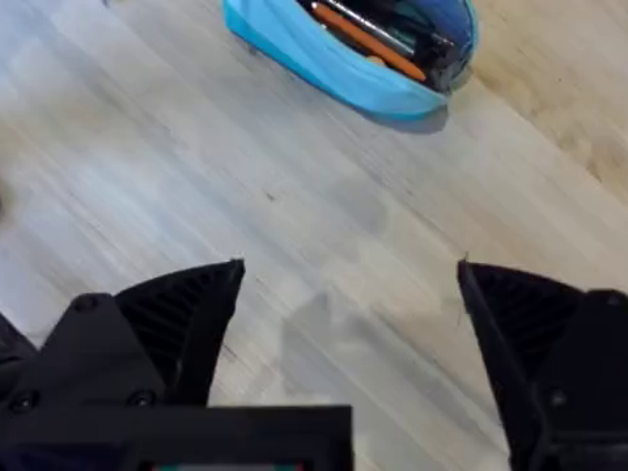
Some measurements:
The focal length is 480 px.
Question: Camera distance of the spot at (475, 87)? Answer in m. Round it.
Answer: 0.44 m

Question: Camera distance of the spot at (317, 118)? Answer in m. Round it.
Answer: 0.45 m

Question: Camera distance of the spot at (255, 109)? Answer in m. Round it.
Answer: 0.45 m

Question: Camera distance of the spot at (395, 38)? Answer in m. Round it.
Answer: 0.41 m

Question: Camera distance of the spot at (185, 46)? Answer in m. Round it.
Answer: 0.46 m

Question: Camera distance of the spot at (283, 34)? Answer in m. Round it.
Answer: 0.41 m

